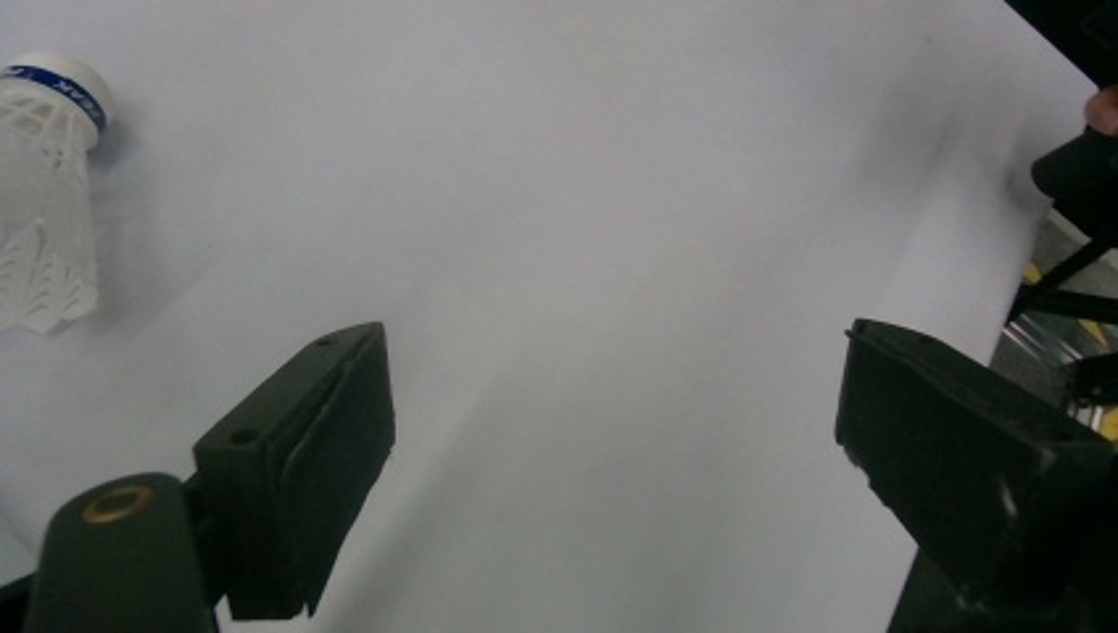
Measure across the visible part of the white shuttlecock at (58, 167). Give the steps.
True span ≈ 8.0 cm
Endpoints: (58, 56), (58, 328)
Span in pixels = 328 - 56 = 272 px
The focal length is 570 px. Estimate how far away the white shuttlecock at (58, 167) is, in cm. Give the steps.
Distance = focal length × true span / span in pixels = 570 × 8.0 / 272 = 16.8 cm
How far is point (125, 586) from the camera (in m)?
0.051
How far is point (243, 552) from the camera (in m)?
0.066
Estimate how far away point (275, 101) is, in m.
0.207
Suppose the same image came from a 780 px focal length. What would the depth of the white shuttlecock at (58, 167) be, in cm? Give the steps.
Distance = focal length × true span / span in pixels = 780 × 8.0 / 272 = 22.9 cm
